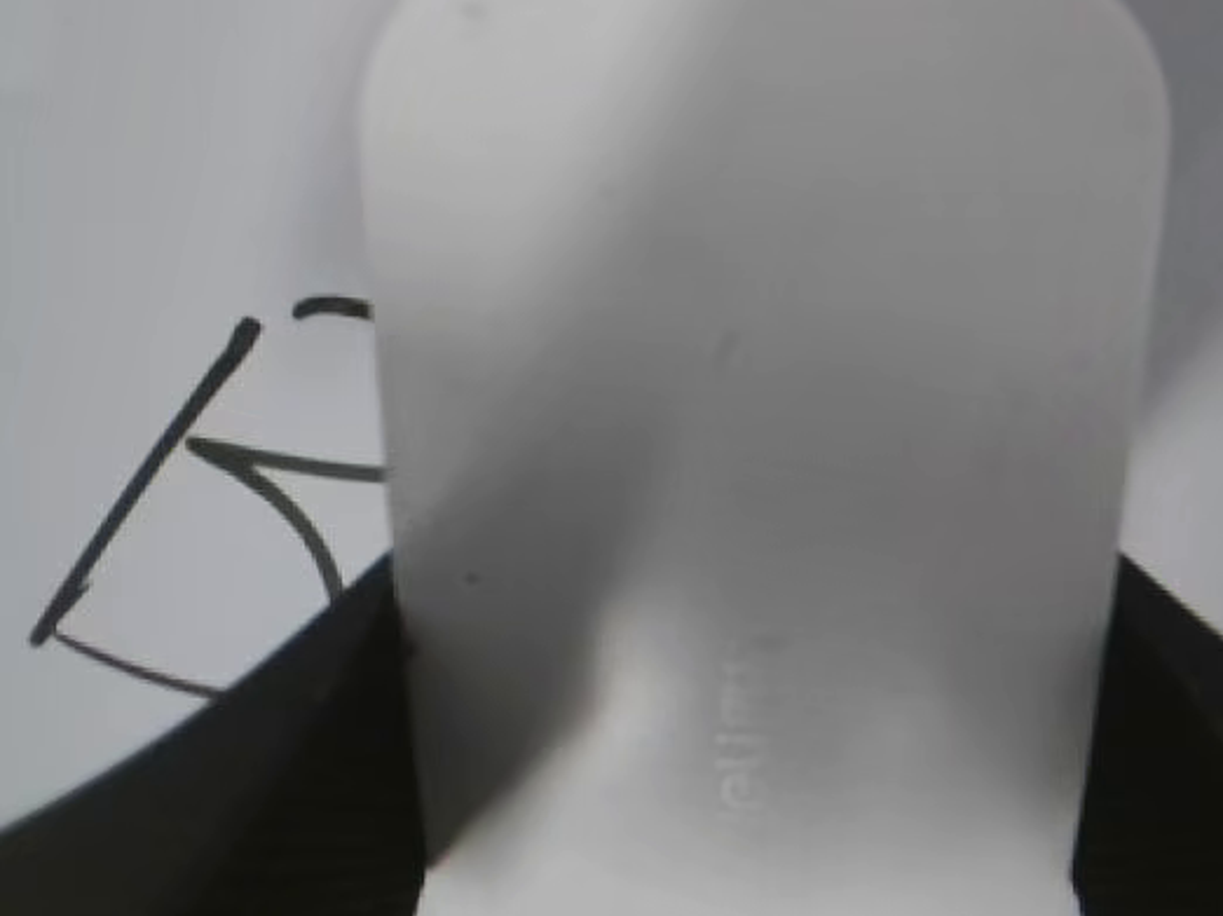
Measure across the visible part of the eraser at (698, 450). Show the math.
True size ~ 6.3 cm
Edges: (385, 450), (1128, 450)
Size in the image = 1128 - 385 = 743 px
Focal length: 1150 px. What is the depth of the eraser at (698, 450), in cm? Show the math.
Depth = focal length * true size / size in the image = 1150 * 6.3 / 743 = 9.8 cm
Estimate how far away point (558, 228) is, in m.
0.094
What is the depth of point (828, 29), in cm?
9.0
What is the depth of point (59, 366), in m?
0.159
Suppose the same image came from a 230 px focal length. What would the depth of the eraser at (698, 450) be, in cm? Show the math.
Depth = focal length * true size / size in the image = 230 * 6.3 / 743 = 2.0 cm
